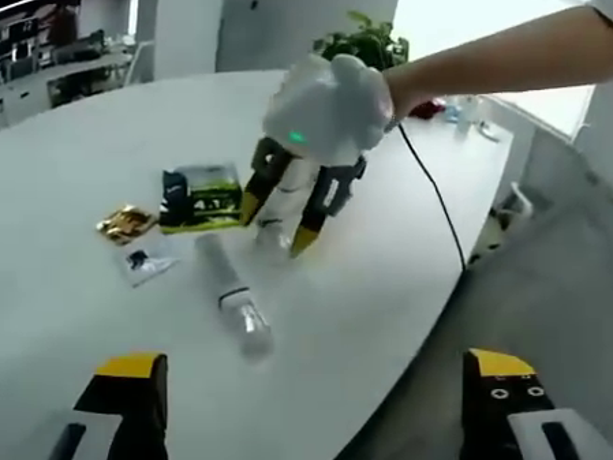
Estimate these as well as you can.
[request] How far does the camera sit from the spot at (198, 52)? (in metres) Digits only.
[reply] 2.412
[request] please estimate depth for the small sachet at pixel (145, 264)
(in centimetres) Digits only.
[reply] 27.3
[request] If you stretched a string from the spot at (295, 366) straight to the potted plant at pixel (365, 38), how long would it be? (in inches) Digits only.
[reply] 40.5
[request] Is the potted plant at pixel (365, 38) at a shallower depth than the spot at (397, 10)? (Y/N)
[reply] Y
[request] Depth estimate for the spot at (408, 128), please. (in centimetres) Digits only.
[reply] 82.9
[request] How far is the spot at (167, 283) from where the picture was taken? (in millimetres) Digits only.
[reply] 263
